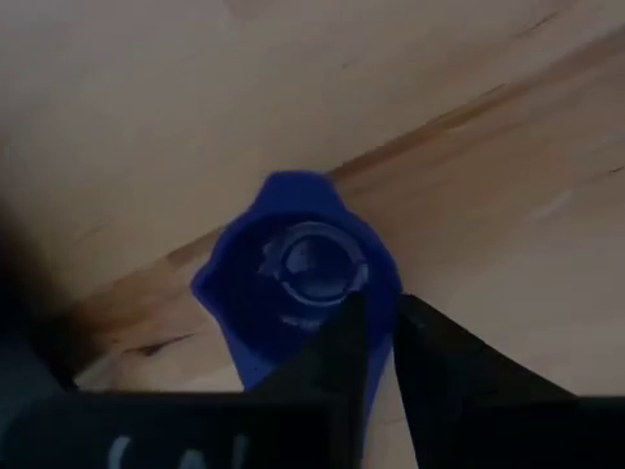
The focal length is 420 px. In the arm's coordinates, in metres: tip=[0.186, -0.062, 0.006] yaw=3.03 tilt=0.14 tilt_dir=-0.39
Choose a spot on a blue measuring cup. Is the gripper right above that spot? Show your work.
Blue measuring cup: pixel (297, 269)
Going straight down, the gripper lands at: (387, 279)
Gap right in the image ≈ -0.026 m
Gap up in the image ≈ 0.005 m
Image right, in the arm's axes = (cos(yaw), sin(yaw)) = (cos(3.03), sin(3.03)) = (-0.994, 0.111)
Image up, in the arm's axes = (-sin(yaw), cos(yaw)) = (-0.111, -0.994)
Move = gap right · image right + gap up · image up = -0.026 · (-0.994, 0.111) + 0.005 · (-0.111, -0.994) = (0.025, -0.008) m
New position = tip + move = (0.186, -0.062) + (0.025, -0.008) = (0.211, -0.070) m
Length of the move = √(0.025² + (-0.008)²) = 0.026 m
Lined up (within 0.02 m)? 0.026 ≥ 0.02, so no
